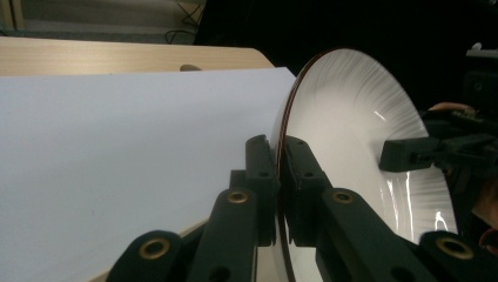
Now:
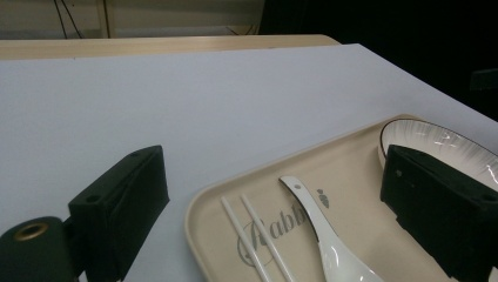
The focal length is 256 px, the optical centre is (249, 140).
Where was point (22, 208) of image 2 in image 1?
out of view
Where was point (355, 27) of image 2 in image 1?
[298, 34]
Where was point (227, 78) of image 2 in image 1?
[108, 118]
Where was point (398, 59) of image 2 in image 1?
hidden
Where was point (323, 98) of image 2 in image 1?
[223, 146]
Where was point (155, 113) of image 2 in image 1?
out of view
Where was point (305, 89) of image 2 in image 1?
[206, 134]
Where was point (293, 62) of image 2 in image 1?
[202, 93]
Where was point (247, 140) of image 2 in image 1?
[104, 219]
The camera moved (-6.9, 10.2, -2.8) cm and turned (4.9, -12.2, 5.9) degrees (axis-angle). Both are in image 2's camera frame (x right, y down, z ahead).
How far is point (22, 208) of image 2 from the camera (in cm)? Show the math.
In image 1: out of view, so can't triangulate
Depth by eye: about 16.7 cm
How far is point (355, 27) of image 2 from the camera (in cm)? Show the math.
In image 1: (298, 34)
Lens distortion: small
With the camera's turn undone = (298, 34) rotated by (-4.9, 12.2, -5.9) degrees = (344, 46)
Disparity in y = 46 - 27 = 19 px
Pixels from centre = 46 - 140 = -94 px
Depth = (focal length * move down - pixels from centre * move ahead) / disparity = (256 * 10.2 - (-94) * (-2.8)) / 19 = (2611.2 - 263.2) / 19 = 2348 / 19 = 123.6 cm
